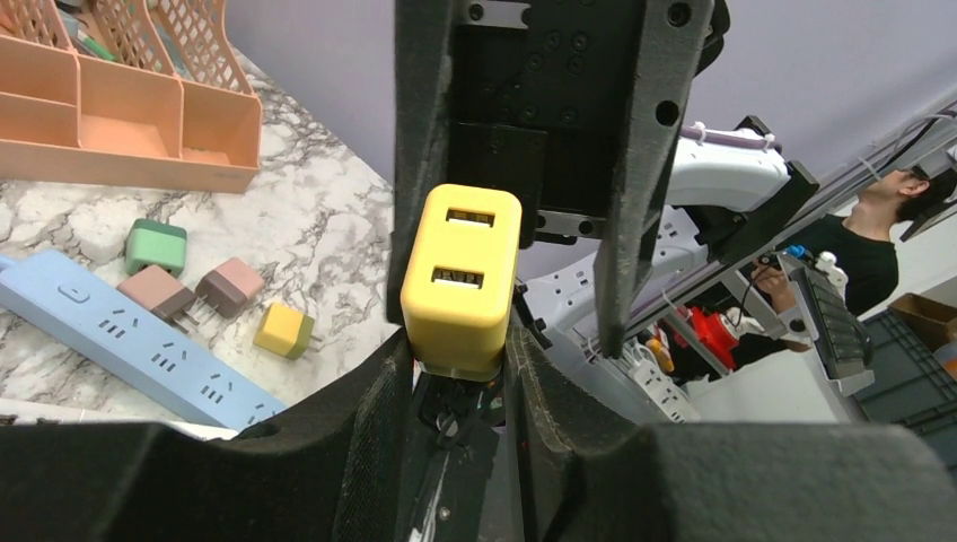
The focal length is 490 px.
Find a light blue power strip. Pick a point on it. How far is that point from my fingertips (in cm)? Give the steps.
Where the fingertips would meet: pixel (458, 338), depth ≈ 14.9 cm
Light blue power strip: pixel (51, 290), depth ≈ 34.2 cm
Forward = object depth - fingertip depth = 34.2 - 14.9 = 19.3 cm
Right of the fingertips ≈ -29.7 cm
Down from the fingertips ≈ -0.9 cm
Straight-line distance = √(forward² + right² + down²) = √(19.3² + (-29.7)² + (-0.9)²) = 35.4 cm
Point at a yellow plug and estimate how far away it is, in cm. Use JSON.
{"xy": [459, 273], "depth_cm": 12.1}
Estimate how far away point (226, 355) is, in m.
0.43
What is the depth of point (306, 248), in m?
0.58
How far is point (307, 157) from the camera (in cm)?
68.4
